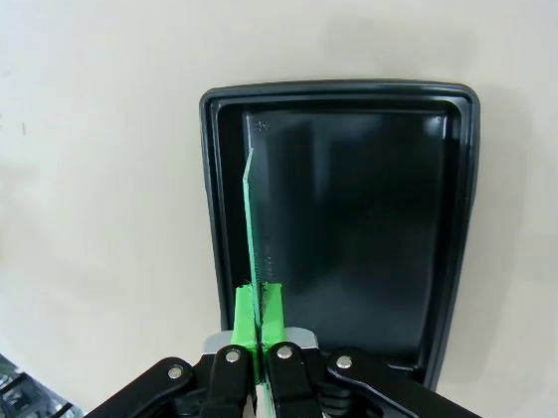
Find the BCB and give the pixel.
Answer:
[254,228]

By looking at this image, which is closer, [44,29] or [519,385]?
[519,385]

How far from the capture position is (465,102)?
5.53 inches

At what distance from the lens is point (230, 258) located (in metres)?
0.208

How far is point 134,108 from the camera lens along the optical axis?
0.772 ft

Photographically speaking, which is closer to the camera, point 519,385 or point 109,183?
point 519,385

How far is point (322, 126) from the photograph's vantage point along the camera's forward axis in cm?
19.4

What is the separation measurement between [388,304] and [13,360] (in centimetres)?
64.9

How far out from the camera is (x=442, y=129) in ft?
0.559

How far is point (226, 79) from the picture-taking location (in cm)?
20.6

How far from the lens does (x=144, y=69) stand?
22.4 cm

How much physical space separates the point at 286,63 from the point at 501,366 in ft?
0.784

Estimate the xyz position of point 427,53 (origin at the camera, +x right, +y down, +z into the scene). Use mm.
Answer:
(77, -81, 164)

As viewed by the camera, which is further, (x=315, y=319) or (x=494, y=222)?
(x=315, y=319)

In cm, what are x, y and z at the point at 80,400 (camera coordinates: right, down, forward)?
(-28.8, 27.5, 41.2)

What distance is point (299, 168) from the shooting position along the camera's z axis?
0.673 feet

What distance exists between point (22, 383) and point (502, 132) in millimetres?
3646

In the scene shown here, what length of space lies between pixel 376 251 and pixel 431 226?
0.035m
